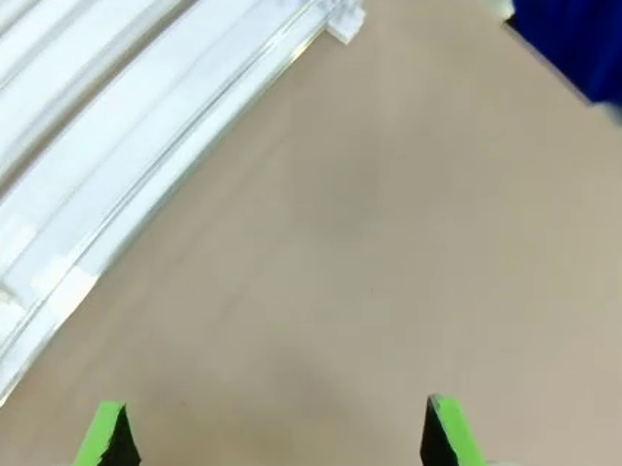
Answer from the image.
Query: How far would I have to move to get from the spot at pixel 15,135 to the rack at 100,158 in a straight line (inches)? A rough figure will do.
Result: 2in
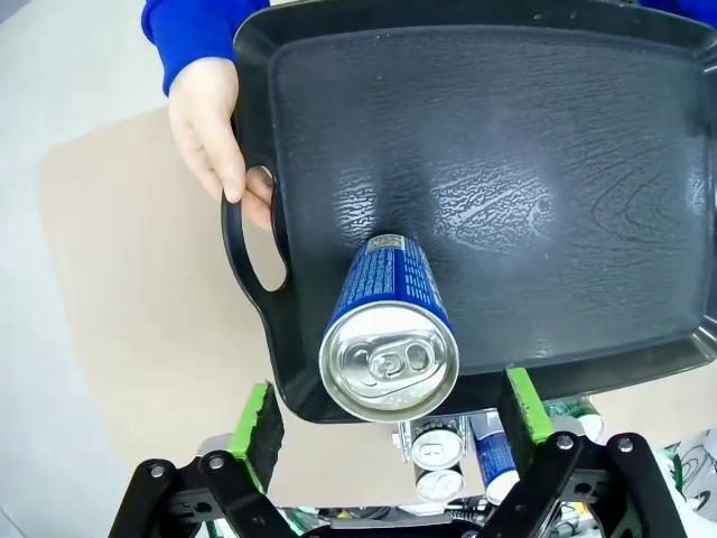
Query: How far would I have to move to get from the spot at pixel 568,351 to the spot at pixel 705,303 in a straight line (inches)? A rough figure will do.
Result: 7in
